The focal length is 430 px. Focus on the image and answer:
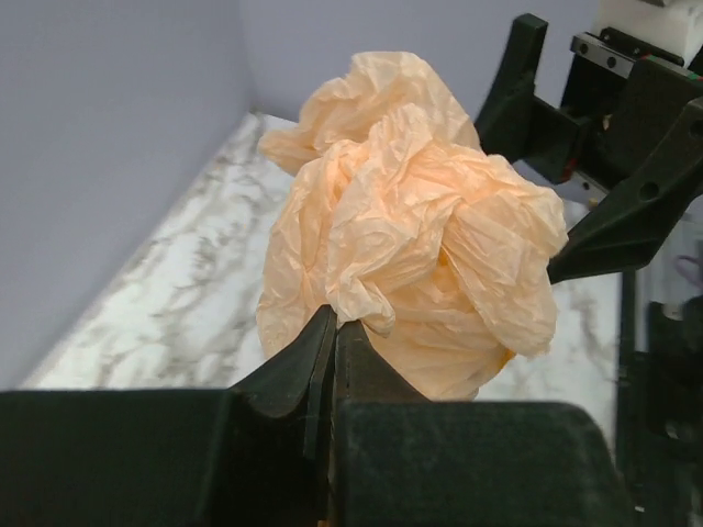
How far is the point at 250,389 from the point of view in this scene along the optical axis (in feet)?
0.260

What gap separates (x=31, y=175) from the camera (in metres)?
0.465

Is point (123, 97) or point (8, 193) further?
point (123, 97)

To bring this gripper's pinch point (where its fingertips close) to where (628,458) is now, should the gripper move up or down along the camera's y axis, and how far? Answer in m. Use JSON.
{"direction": "down", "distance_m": 0.213}

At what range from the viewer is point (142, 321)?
59.5cm

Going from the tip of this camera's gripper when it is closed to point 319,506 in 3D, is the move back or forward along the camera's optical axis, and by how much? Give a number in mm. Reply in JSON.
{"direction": "back", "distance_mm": 67}

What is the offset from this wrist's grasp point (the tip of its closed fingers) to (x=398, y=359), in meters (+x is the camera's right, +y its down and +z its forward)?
(0.023, 0.016, 0.013)

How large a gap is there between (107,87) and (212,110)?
0.235 meters

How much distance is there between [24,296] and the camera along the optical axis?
0.508 metres

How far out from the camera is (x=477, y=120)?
0.941 ft

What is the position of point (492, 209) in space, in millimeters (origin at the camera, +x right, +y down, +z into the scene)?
(49, -21, 151)

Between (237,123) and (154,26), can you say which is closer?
(154,26)

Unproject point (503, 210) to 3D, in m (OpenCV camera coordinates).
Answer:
(0.052, -0.021, 0.151)

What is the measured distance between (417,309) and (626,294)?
0.631m

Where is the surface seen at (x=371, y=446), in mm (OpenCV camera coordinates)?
(1, 13, 30)

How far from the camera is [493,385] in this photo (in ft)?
1.851

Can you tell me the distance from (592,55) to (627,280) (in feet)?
1.740

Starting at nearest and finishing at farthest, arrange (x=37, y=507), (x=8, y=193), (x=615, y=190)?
(x=37, y=507) → (x=615, y=190) → (x=8, y=193)

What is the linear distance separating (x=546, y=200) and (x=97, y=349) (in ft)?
1.974

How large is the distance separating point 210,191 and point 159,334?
26.7 centimetres

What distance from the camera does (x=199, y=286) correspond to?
2.068ft

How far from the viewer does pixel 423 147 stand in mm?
161

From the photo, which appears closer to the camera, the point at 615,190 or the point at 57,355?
the point at 615,190

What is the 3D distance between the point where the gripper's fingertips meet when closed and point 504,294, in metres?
0.060

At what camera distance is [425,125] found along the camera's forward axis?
16.5cm

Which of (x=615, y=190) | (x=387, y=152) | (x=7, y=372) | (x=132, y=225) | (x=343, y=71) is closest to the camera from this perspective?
(x=387, y=152)

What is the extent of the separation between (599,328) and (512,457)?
683 millimetres
